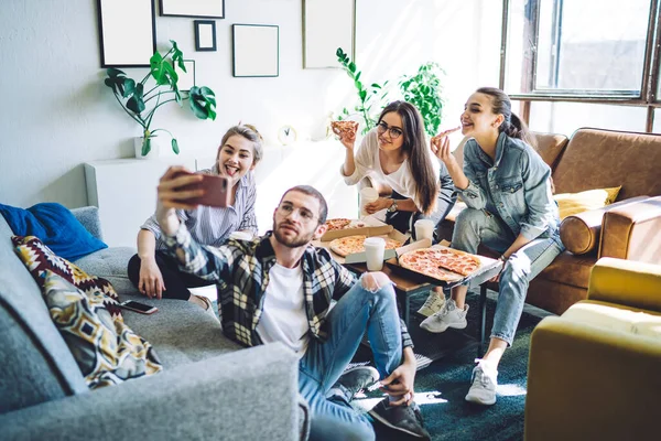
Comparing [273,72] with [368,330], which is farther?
[273,72]

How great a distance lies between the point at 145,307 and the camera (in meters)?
2.13

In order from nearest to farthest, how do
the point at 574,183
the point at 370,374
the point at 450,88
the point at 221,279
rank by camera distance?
the point at 221,279, the point at 370,374, the point at 574,183, the point at 450,88

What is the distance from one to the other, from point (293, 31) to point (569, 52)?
6.63 feet

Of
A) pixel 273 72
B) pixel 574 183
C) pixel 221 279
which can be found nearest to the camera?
pixel 221 279

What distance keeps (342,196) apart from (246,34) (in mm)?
1390

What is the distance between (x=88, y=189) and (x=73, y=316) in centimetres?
235

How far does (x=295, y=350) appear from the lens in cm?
185

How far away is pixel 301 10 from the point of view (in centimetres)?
429

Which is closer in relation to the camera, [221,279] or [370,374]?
[221,279]

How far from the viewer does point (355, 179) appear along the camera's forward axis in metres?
3.24

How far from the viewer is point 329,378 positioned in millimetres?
1861

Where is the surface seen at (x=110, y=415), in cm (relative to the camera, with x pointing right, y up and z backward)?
(-43, -38, -118)

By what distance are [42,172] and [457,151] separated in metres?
2.51

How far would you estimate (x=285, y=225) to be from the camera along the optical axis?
179 centimetres

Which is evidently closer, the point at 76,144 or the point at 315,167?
the point at 76,144

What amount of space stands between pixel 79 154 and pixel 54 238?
118 centimetres

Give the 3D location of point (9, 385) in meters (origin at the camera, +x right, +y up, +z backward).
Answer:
(-0.62, -0.32, -1.17)

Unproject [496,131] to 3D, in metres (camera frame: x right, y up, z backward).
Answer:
(0.77, 0.41, -2.78)

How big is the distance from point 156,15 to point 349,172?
1581mm

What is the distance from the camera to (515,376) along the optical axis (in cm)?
249

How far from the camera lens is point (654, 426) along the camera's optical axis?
155cm

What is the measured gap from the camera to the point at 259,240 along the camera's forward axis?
1.83 meters
